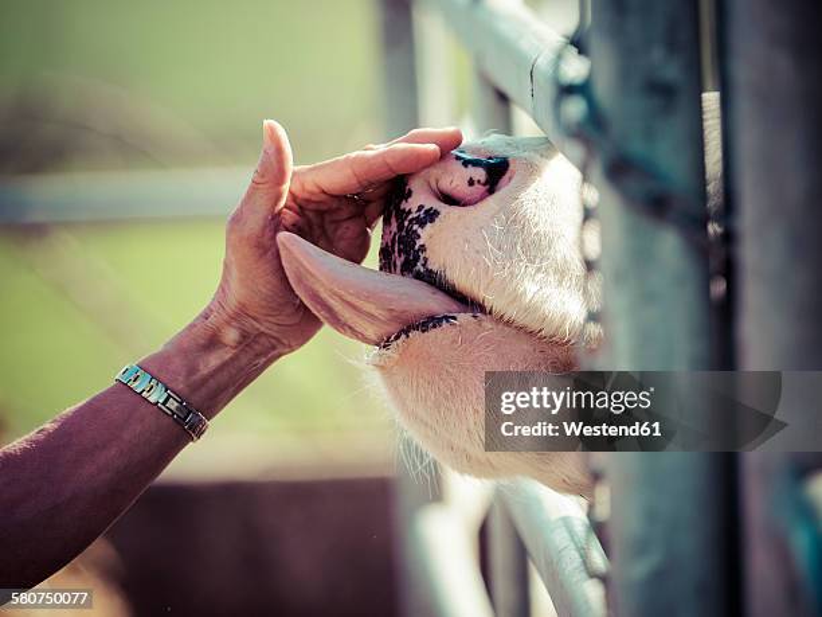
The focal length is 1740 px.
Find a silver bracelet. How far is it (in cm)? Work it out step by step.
Position in the image: (164, 399)
Edges: (122, 368), (204, 430)
Size in the image = √((204 - 122)² + (430 - 368)²) = 103 px
True size ≈ 5.8 cm
Depth = focal length × true size / size in the image = 1740 × 5.8 / 103 = 98.0 cm
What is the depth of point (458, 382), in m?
0.801
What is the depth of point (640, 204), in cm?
60.4
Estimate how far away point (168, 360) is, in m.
0.995
